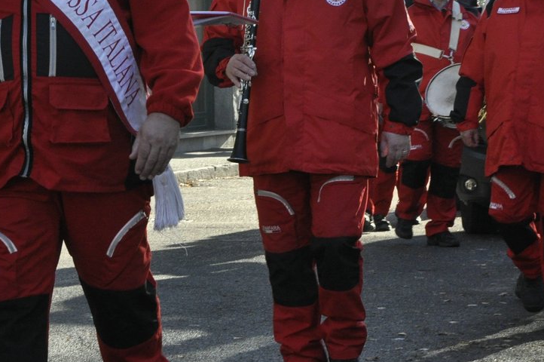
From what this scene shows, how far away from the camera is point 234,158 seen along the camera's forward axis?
6.13 meters

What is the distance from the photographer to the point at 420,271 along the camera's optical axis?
9.42 m

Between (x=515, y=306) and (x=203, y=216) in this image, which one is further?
(x=203, y=216)

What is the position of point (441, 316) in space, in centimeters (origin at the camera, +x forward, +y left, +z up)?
(785, -85, -68)

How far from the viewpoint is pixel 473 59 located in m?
7.98

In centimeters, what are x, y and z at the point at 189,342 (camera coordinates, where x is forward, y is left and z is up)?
(701, 38, -74)

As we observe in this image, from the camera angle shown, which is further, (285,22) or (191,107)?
(285,22)

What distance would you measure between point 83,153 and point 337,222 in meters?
1.69

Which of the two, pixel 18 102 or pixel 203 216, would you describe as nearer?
pixel 18 102

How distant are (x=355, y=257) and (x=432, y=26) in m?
5.47

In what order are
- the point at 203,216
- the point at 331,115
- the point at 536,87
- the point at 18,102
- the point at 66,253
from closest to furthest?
1. the point at 18,102
2. the point at 331,115
3. the point at 536,87
4. the point at 66,253
5. the point at 203,216

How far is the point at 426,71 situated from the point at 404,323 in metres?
3.63

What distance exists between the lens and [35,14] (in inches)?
178

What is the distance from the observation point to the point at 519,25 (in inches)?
305

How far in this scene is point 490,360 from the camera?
22.1 ft

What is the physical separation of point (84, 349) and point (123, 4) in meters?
2.51

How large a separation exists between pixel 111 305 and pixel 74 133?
1.77ft

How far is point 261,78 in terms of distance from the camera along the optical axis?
6.13 meters

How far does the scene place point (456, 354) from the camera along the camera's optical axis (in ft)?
22.5

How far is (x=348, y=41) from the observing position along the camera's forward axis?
6005 millimetres

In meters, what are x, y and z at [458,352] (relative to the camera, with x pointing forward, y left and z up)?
(6.90, -0.82, -0.76)

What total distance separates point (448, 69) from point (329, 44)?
414 cm

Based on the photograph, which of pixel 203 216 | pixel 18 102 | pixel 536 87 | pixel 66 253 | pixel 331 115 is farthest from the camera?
pixel 203 216
